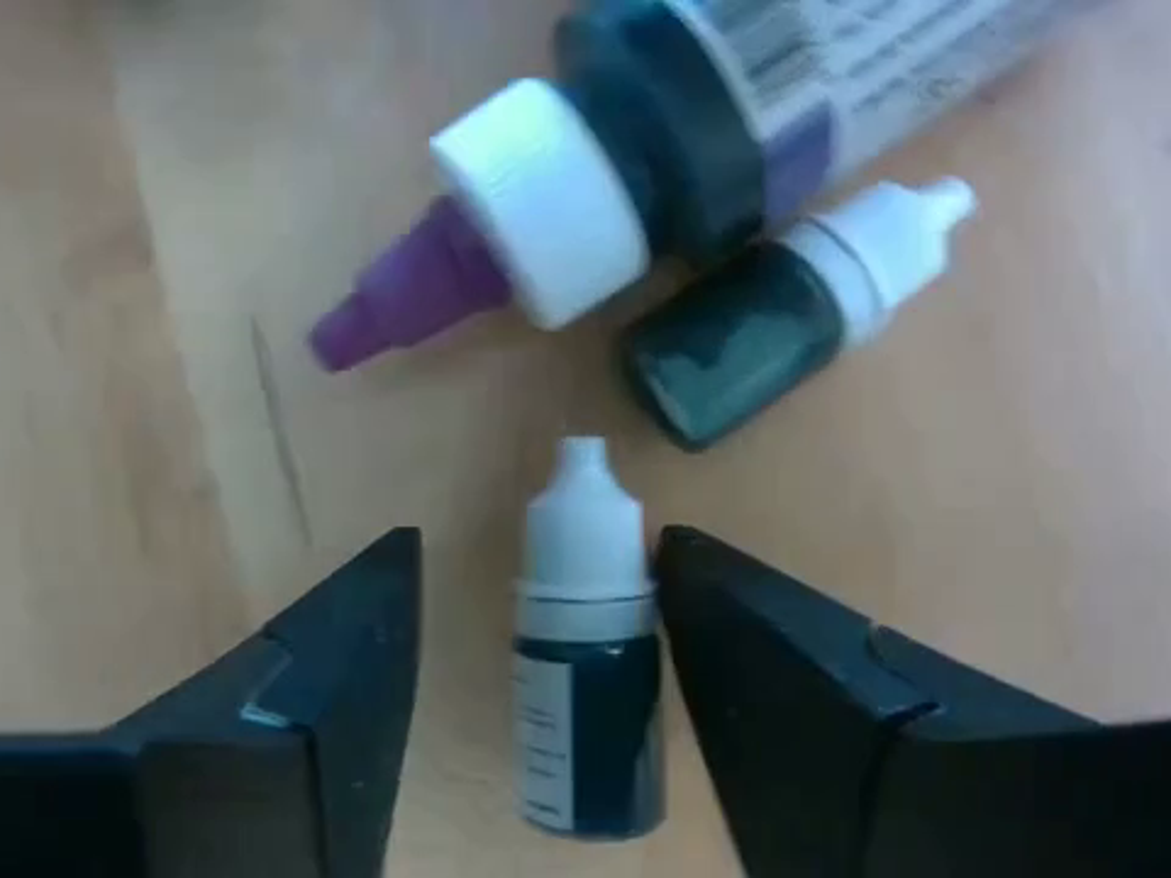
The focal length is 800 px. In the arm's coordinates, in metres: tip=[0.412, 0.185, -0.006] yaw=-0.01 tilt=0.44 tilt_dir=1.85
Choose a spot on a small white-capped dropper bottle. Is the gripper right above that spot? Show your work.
Small white-capped dropper bottle: at (584, 640)
Spot straight below the gripper: (563, 574)
Gap right in the image ≈ 0.003 m
Gap up in the image ≈ -0.006 m
Image right, in the arm's axes = (cos(yaw), sin(yaw)) = (cos(-0.01), sin(-0.01)) = (1.000, -0.010)
Image up, in the arm's axes = (-sin(yaw), cos(yaw)) = (0.010, 1.000)
Move = gap right * image right + gap up * image up = 0.003 * (1.000, -0.010) + (-0.006) * (0.010, 1.000) = (0.003, -0.006) m
New position = tip + move = (0.412, 0.185) + (0.003, -0.006) = (0.415, 0.179) m
Distance to move = sqrt(0.003^2 + (-0.006)^2) = 0.007 m
Lined up (within 0.02 m)? 0.007 < 0.02, so yes
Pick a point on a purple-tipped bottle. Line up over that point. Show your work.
Purple-tipped bottle: at (684, 135)
Spot straight below the gripper: (563, 574)
Gap right in the image ≈ 0.014 m
Gap up in the image ≈ 0.048 m
Image right, in the arm's axes = (cos(yaw), sin(yaw)) = (cos(-0.01), sin(-0.01)) = (1.000, -0.010)
Image up, in the arm's axes = (-sin(yaw), cos(yaw)) = (0.010, 1.000)
Move = gap right * image right + gap up * image up = 0.014 * (1.000, -0.010) + 0.048 * (0.010, 1.000) = (0.014, 0.048) m
New position = tip + move = (0.412, 0.185) + (0.014, 0.048) = (0.426, 0.233) m
Distance to move = sqrt(0.014^2 + 0.048^2) = 0.050 m
Lined up already (within 0.02 m)? 0.050 >= 0.02, so no
